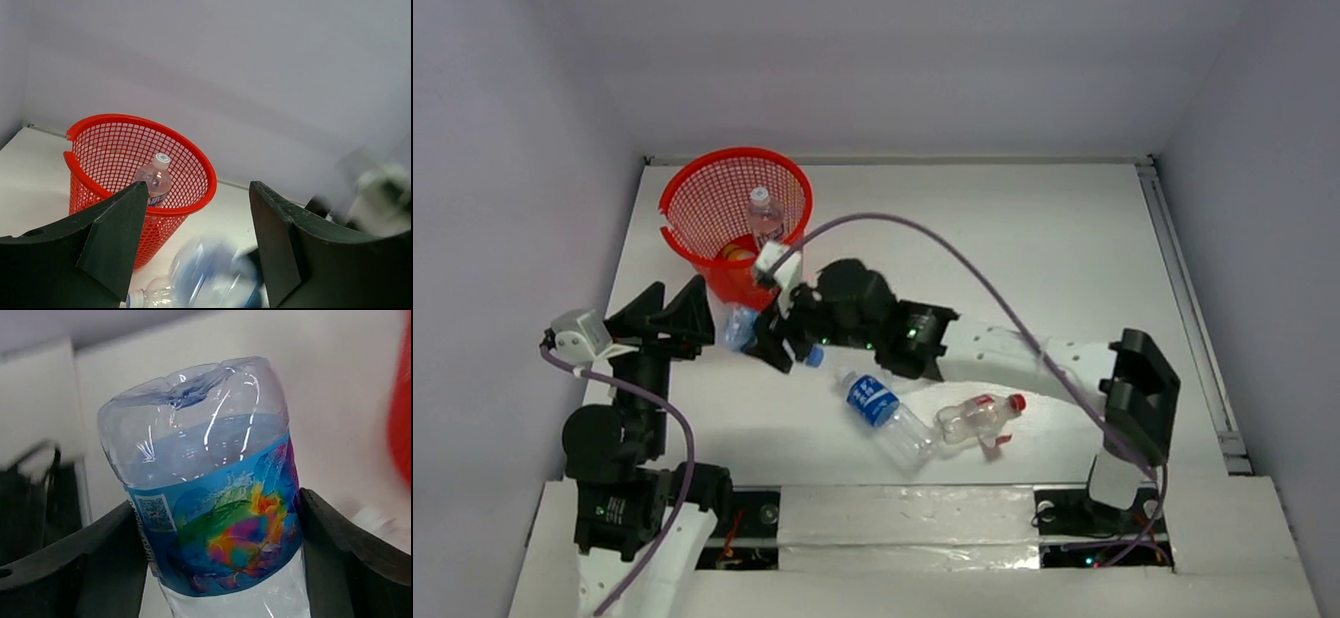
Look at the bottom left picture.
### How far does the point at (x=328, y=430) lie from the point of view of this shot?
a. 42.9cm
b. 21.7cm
a

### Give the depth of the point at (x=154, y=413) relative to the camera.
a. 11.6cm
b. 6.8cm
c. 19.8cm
a

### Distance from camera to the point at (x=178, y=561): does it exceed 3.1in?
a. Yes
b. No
a

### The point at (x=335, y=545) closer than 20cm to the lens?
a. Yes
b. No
a

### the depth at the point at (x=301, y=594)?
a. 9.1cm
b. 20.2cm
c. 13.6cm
c

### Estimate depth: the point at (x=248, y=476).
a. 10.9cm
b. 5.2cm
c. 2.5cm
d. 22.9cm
a

